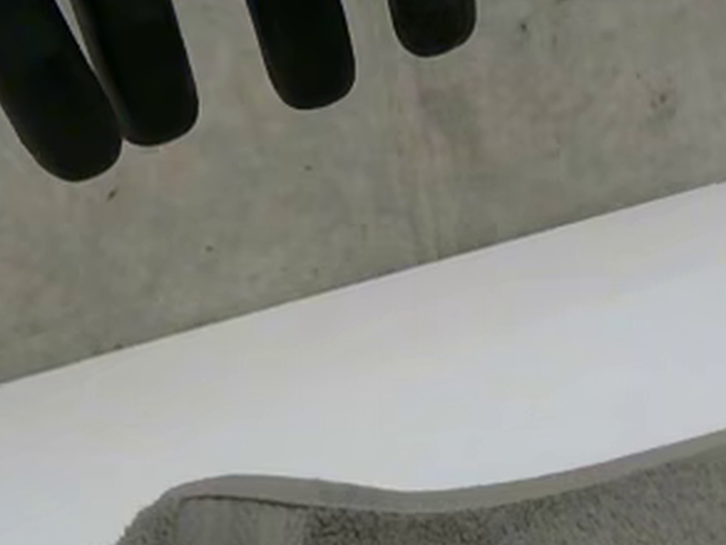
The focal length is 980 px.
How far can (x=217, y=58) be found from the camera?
24.94 inches

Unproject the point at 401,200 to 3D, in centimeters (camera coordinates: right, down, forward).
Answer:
(2.8, -5.1, 69.6)

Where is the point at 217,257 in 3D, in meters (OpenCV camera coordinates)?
(-0.097, -0.010, 0.659)

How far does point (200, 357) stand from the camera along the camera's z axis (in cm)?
61.1

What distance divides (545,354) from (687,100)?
335 mm

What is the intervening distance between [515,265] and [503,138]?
0.332 feet

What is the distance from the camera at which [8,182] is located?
60.6cm

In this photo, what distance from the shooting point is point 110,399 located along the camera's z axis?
22.51 inches

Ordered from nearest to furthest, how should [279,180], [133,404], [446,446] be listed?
[446,446] < [133,404] < [279,180]

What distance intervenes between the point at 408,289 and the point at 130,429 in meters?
0.22

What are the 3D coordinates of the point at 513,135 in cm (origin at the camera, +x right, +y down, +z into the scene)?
(11.1, -10.1, 71.6)

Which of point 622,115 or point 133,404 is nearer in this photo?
point 133,404

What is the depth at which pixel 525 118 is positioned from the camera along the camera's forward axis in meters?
0.72

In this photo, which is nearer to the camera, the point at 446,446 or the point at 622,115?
the point at 446,446

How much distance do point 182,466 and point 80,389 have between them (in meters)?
0.14

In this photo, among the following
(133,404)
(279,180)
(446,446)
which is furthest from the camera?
(279,180)

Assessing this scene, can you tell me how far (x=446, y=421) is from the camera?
0.47 m

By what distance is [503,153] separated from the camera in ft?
2.35

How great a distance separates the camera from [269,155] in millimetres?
657

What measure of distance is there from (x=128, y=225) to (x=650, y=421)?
0.36 meters

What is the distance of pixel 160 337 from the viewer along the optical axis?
25.77 inches

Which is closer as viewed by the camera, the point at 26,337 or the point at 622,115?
the point at 26,337

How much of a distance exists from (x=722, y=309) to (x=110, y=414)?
0.35 metres
